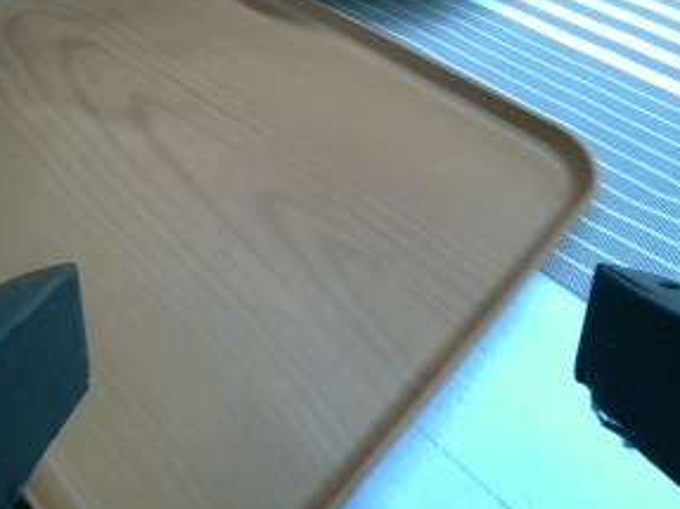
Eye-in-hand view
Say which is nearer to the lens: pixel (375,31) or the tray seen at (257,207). tray seen at (257,207)
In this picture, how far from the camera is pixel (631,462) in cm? 18.9
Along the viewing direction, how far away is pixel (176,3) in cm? 32.1
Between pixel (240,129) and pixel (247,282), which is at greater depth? pixel (240,129)
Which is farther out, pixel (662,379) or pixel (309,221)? pixel (309,221)
